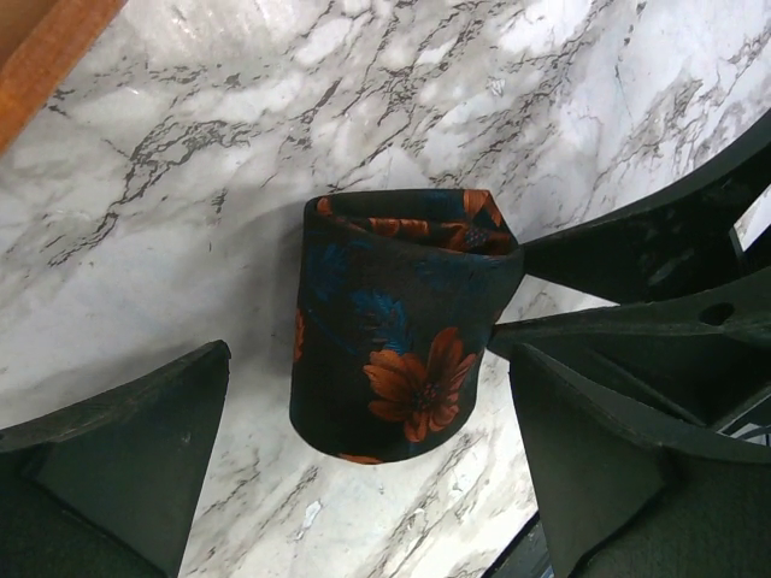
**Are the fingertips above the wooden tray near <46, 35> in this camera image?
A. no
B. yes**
A. no

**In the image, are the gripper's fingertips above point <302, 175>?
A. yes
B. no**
B. no

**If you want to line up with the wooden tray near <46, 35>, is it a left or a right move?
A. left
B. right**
A. left

